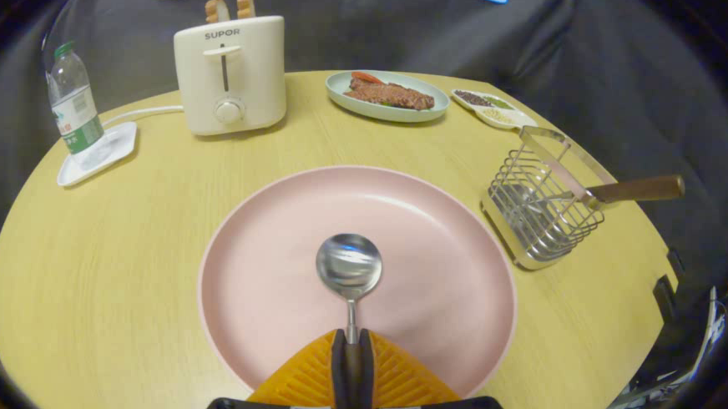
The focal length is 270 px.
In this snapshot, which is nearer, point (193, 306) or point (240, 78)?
point (193, 306)

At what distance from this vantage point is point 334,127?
346 millimetres

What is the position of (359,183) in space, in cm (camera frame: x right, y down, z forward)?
(-0.4, -2.1, 23.3)

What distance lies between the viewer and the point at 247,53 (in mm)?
221

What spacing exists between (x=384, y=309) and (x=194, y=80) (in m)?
0.313

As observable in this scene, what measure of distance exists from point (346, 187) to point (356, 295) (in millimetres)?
108

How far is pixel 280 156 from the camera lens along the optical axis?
0.930 feet

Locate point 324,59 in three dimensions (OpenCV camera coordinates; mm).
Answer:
(-98, -434, 611)

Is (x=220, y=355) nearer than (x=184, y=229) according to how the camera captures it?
Yes

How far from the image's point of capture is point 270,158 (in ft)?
0.916

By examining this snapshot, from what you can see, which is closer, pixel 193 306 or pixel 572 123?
pixel 193 306

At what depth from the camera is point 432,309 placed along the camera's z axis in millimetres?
167

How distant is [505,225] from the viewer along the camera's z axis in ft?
0.732

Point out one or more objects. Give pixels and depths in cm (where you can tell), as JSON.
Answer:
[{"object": "steel spoon", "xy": [349, 265], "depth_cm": 17.5}, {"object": "wooden-handled utensil", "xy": [630, 189]}, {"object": "small divided dish", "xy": [493, 108], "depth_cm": 47.9}, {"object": "water bottle", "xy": [73, 99]}, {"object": "round wooden table", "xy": [101, 266]}, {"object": "pink plate", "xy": [268, 249], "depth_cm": 18.4}]

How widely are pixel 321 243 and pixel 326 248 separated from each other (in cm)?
1.4

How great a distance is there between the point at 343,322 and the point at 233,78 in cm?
28.4

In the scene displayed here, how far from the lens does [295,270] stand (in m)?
0.177

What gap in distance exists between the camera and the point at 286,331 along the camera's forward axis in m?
0.144
